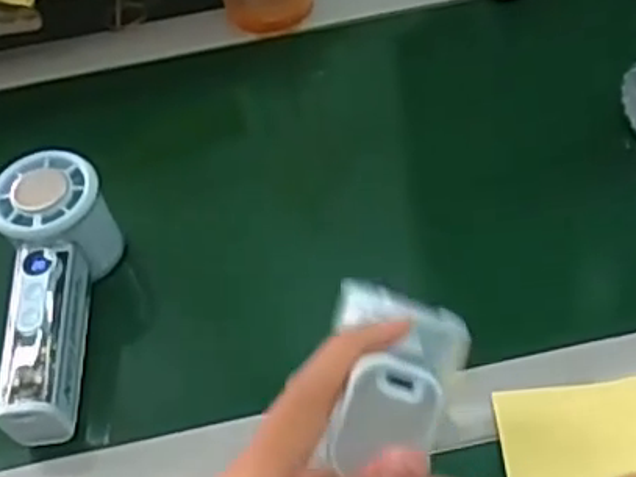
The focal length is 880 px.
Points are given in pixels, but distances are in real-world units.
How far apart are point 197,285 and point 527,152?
406 mm

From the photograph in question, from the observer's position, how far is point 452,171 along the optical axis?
3.582 feet

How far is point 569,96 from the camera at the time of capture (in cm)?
92.4

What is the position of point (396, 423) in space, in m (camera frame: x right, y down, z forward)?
(0.024, 0.056, 0.264)

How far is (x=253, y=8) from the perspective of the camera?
2.035ft

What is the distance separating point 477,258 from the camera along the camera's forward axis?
1084 mm

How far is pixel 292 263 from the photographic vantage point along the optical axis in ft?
2.80

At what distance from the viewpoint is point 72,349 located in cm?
47.0

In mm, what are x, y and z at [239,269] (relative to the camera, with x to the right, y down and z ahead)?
(-72, 30, 849)

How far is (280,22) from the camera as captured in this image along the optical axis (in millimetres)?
628

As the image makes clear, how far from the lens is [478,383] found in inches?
16.61

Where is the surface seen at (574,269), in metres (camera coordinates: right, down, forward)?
(0.289, 0.035, 0.969)

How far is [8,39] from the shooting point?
69.1 cm
